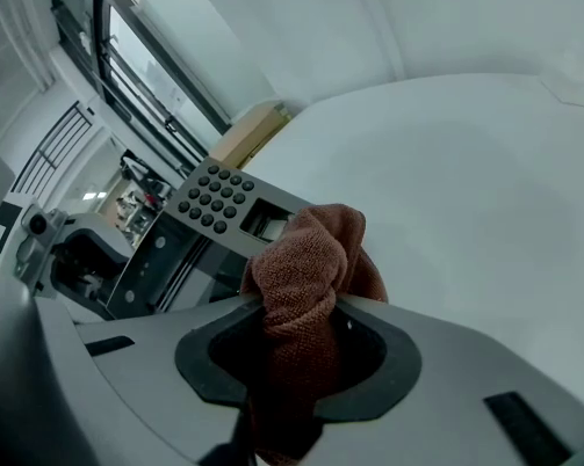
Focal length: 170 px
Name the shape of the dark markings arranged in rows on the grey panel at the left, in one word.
Circles
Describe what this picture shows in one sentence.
A gripper holds a bunched reddish-brown cloth near a white surface, with a grey panel of dark round buttons and other equipment to the left.
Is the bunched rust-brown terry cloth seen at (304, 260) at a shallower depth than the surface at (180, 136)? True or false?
True
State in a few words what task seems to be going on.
Picking up or moving a cloth
